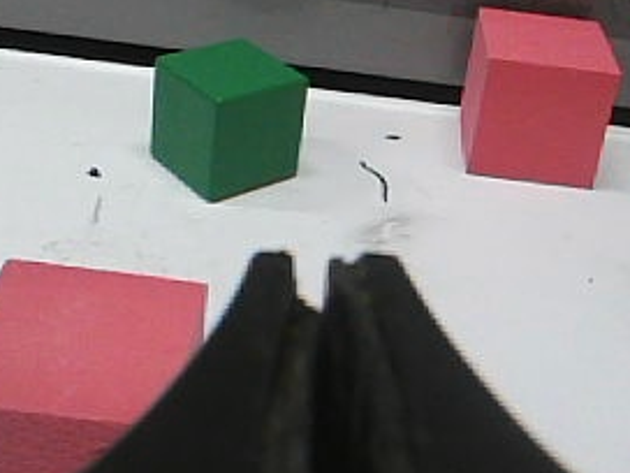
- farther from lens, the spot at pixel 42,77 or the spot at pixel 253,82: The spot at pixel 42,77
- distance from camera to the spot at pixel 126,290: 33 cm
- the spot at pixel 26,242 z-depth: 44 cm
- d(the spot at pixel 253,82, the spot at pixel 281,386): 38 cm
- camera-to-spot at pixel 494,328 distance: 43 cm
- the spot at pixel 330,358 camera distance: 11 cm
